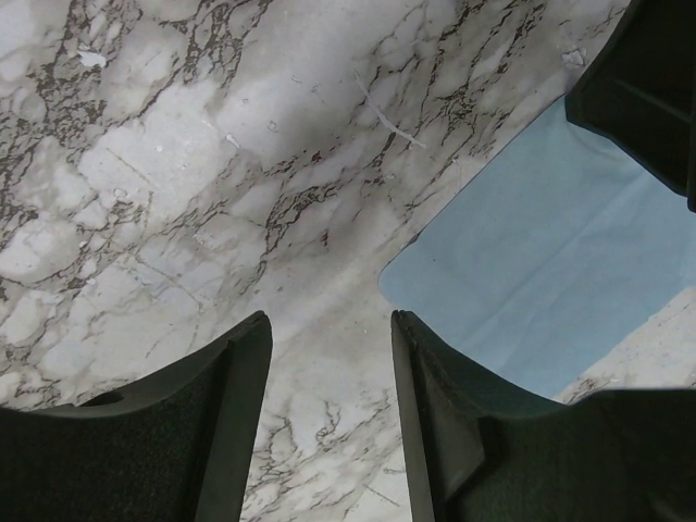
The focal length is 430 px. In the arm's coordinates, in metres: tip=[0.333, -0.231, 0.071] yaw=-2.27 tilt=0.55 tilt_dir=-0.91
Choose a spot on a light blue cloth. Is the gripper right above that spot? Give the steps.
Light blue cloth: at (563, 245)
Where the gripper would land: (321, 267)
Offset right in the picture ≈ 0.121 m
Offset up in the picture ≈ 0.007 m
Picture right, in the arm's axes = (cos(yaw), sin(yaw)) = (cos(-2.27), sin(-2.27)) = (-0.644, -0.765)
Picture up, in the arm's axes = (-sin(yaw), cos(yaw)) = (0.765, -0.644)
Move = offset right * picture right + offset up * picture up = 0.121 * (-0.644, -0.765) + 0.007 * (0.765, -0.644) = (-0.073, -0.097) m
New position = tip + move = (0.333, -0.231) + (-0.073, -0.097) = (0.260, -0.328) m
Length of the move = sqrt((-0.073)^2 + (-0.097)^2) = 0.121 m
Lined up (within 0.02 m)? 0.121 >= 0.02, so no
